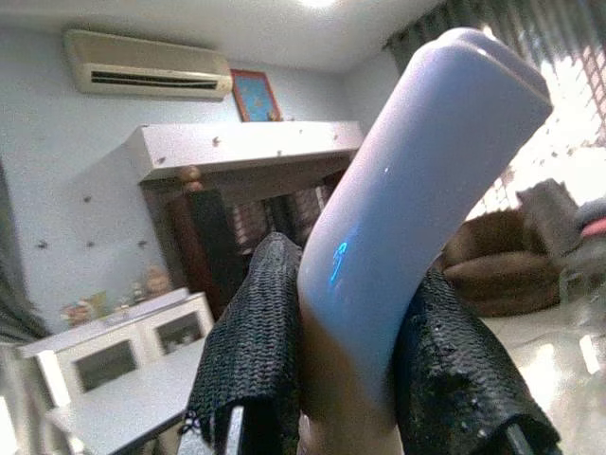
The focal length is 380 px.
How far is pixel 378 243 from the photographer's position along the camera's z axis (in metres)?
0.066

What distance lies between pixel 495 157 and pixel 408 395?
0.143 ft

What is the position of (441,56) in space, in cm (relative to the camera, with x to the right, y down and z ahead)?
(2.4, -2.9, 6.6)

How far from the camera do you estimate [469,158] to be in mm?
66

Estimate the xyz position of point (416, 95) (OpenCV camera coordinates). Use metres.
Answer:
(0.020, -0.022, 0.067)

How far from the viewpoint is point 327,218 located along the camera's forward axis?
0.075 meters

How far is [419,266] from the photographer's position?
0.223 ft

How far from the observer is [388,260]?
6.6cm

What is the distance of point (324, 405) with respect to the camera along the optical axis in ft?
0.243

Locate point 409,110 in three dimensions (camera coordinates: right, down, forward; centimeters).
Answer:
(1.9, -2.0, 6.7)

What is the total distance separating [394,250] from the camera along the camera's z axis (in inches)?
2.60

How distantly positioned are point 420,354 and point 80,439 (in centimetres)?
112.0

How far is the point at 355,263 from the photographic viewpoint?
67 mm

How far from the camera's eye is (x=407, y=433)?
0.063m

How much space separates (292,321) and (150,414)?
3.315 feet

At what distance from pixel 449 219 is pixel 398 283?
0.015m

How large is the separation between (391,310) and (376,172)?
2.4 cm
